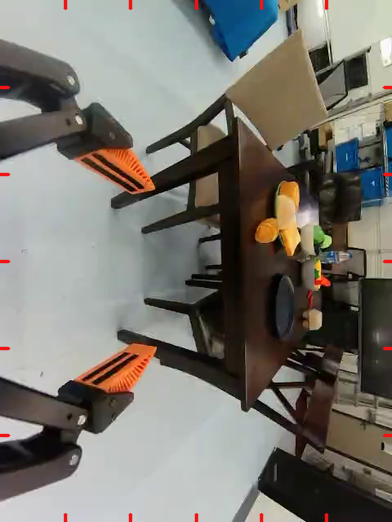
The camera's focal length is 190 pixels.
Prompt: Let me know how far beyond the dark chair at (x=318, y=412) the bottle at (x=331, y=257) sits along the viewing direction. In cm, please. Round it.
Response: Approximately 24 centimeters.

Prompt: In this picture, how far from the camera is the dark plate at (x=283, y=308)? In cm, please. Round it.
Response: Approximately 76 centimeters.

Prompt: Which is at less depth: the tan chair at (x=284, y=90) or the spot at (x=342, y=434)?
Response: The tan chair at (x=284, y=90).

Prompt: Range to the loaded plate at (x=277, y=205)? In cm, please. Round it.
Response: Approximately 66 centimeters.

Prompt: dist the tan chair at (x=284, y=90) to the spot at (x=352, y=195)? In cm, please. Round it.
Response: Approximately 264 centimeters.

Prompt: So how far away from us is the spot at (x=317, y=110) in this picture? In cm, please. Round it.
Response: Approximately 80 centimeters.

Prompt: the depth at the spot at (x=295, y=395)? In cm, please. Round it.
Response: Approximately 369 centimeters.

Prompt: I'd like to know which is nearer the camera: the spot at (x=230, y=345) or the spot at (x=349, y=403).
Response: The spot at (x=230, y=345).

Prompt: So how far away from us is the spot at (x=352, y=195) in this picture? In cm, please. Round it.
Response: Approximately 258 centimeters.

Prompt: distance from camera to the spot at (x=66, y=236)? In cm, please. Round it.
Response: Approximately 86 centimeters.

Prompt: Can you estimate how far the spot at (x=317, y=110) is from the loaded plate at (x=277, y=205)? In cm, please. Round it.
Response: Approximately 53 centimeters.

